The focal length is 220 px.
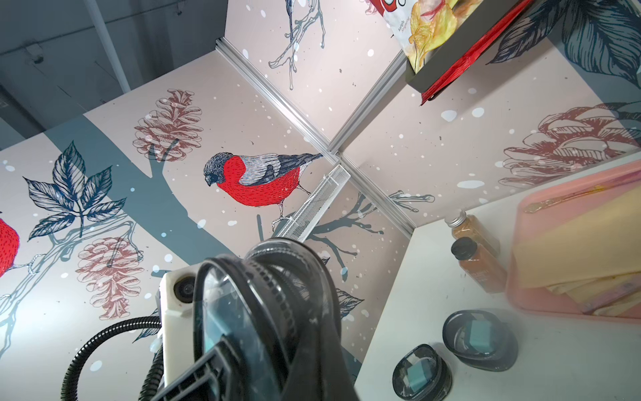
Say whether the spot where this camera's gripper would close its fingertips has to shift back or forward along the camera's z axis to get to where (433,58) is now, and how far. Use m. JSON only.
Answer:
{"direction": "forward", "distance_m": 0.278}

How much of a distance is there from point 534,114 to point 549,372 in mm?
450

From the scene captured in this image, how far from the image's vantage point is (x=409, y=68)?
17.85 inches

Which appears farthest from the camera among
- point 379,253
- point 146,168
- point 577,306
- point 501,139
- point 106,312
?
point 379,253

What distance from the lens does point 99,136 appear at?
56.4cm

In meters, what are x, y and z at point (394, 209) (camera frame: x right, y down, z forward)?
(0.288, 0.040, 0.853)

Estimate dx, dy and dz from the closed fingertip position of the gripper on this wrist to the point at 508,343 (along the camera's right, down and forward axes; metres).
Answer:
(0.286, 0.154, 0.243)

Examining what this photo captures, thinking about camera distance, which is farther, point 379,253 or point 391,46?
point 379,253

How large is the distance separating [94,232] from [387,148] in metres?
0.788

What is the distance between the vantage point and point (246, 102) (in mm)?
775

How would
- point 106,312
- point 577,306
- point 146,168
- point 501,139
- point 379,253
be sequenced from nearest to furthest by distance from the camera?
point 577,306, point 106,312, point 501,139, point 146,168, point 379,253

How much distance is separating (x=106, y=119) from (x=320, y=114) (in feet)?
1.959

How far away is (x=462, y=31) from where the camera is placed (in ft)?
1.081

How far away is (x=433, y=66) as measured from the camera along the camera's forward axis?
38.1 cm

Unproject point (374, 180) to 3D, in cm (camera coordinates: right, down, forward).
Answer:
(20.9, -6.0, 83.3)

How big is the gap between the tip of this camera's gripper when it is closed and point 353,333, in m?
0.662

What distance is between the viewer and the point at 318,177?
79.8 cm

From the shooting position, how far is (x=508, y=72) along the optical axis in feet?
1.510

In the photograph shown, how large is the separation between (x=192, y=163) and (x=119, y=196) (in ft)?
0.594

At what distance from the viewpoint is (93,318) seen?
1.494ft

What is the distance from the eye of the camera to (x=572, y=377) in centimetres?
28.1

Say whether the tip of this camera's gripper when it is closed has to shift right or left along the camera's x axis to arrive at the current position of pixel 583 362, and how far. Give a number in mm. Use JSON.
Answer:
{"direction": "right", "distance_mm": 333}

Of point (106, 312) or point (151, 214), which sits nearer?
point (106, 312)

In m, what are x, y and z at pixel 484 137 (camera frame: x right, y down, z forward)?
(0.412, -0.140, 0.555)

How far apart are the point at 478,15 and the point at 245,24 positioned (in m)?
0.678

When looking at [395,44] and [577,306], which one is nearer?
[577,306]

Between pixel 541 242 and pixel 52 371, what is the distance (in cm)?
91.6
